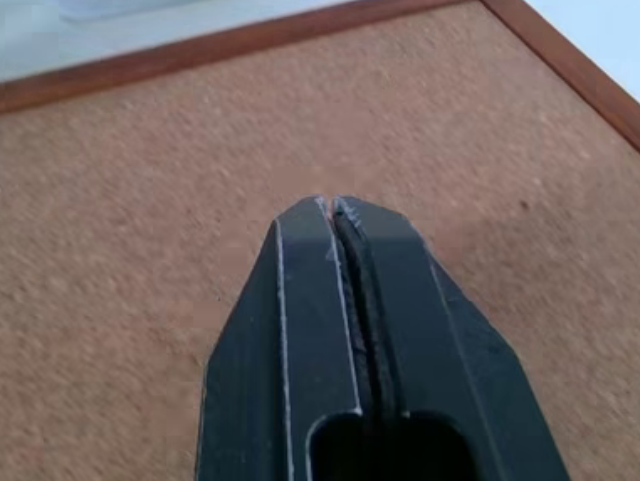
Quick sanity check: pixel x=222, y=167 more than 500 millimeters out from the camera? no
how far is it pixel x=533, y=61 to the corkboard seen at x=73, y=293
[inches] Estimated: 8.4 inches.
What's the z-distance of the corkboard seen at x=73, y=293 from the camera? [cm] Estimated at 20.4 centimeters.
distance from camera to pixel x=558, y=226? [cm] It's roughly 23.4 centimeters from the lens.
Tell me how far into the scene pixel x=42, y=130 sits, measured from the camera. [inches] 9.8 inches.
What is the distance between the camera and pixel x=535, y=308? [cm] Depth: 21.3 centimeters.
